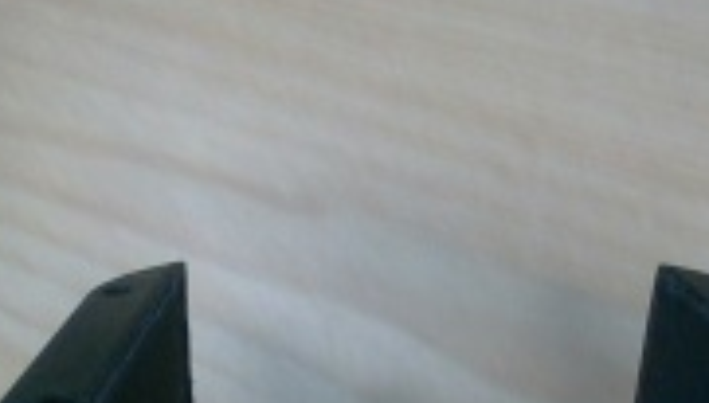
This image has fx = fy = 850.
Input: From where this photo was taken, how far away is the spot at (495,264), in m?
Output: Around 0.14 m
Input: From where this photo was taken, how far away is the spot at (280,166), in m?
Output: Around 0.16 m
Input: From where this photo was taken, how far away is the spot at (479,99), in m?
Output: Around 0.17 m
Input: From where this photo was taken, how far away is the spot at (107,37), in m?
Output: Around 0.19 m
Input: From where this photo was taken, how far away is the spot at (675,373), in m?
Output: Around 0.09 m
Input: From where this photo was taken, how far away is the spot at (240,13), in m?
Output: Around 0.19 m
